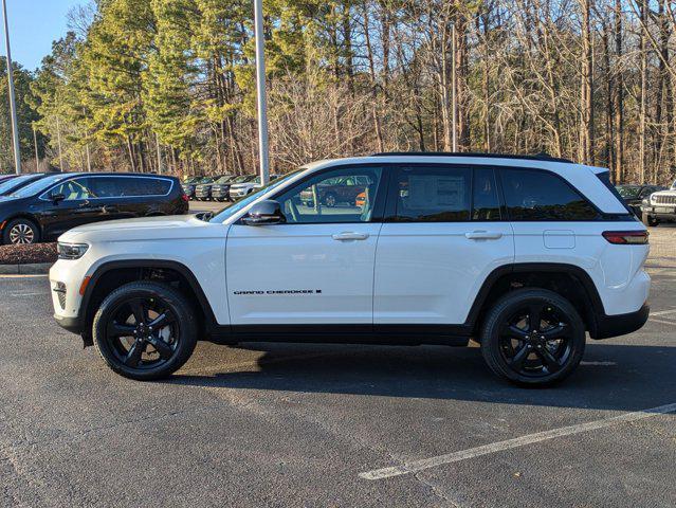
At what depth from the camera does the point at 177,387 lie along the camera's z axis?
16.8 feet

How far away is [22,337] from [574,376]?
5.62 metres

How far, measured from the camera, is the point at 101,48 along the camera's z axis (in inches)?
2052

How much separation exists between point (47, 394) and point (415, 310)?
118 inches

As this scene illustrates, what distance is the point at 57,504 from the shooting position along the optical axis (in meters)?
3.25

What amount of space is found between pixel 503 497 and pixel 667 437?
153 centimetres

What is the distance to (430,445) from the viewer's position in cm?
401

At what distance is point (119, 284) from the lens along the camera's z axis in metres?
5.38

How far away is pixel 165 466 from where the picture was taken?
370cm

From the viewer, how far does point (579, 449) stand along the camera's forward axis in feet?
13.0

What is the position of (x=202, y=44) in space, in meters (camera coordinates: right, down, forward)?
(-8.86, -13.67, 41.03)

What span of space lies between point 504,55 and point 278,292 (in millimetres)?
30104

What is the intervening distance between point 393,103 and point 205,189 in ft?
43.3

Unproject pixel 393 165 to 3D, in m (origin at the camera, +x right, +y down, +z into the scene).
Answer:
(0.45, -0.72, 5.12)

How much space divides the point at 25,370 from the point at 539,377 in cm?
442

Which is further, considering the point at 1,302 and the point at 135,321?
the point at 1,302

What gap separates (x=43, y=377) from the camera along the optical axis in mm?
5359

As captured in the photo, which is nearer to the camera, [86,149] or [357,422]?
[357,422]

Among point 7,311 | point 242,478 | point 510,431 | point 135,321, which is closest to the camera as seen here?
point 242,478

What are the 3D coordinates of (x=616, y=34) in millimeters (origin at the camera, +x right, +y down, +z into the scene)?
(13934, -10994, 31406)

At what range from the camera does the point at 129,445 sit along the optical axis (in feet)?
13.1

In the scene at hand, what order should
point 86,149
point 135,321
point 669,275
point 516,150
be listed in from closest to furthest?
point 135,321, point 669,275, point 516,150, point 86,149

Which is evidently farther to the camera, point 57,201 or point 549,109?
point 549,109
